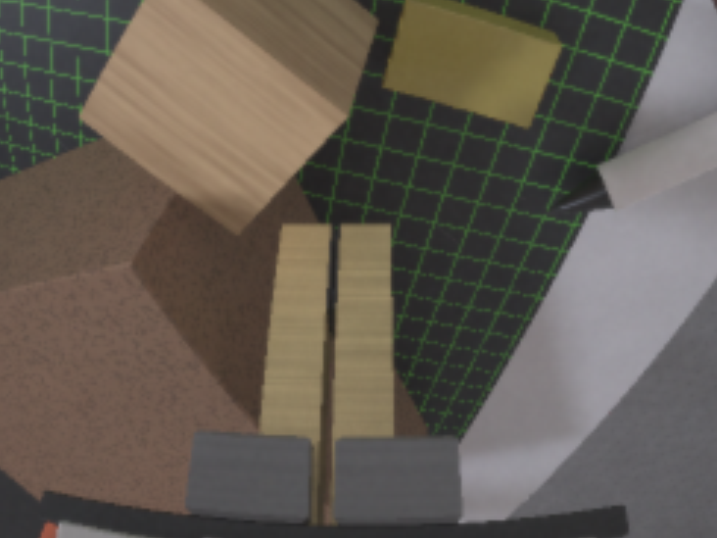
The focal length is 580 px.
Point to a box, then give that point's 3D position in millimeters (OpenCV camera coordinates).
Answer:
(95, 327), at (-68, 17, 141)

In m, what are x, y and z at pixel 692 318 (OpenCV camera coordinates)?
(0.883, 0.163, 1.372)

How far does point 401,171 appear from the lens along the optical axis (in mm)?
215

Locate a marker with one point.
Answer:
(692,151)

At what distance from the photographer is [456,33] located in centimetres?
16.2

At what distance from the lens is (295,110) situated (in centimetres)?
12.3

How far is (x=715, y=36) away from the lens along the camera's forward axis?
16.2 cm

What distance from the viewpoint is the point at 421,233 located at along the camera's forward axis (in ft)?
0.76

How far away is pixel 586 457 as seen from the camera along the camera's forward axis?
6.057ft

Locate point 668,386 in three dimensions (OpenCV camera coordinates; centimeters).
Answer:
(92.4, 38.8, 156.5)

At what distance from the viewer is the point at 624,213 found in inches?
8.49

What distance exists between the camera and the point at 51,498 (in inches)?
3.69

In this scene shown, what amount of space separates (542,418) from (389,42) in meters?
0.23

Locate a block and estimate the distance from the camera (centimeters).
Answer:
(233,74), 11.9 centimeters
